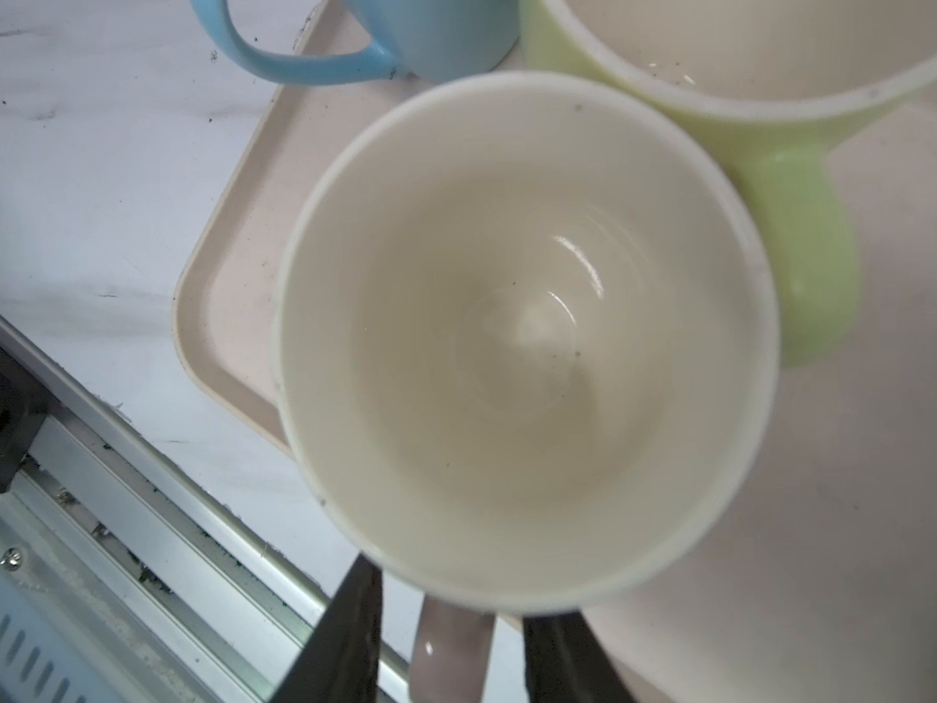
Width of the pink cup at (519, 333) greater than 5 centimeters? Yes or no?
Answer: Yes
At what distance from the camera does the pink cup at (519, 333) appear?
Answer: About 14.8 centimeters
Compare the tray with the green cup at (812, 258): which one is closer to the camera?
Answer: The green cup
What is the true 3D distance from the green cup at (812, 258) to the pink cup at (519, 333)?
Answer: About 8.4 centimeters
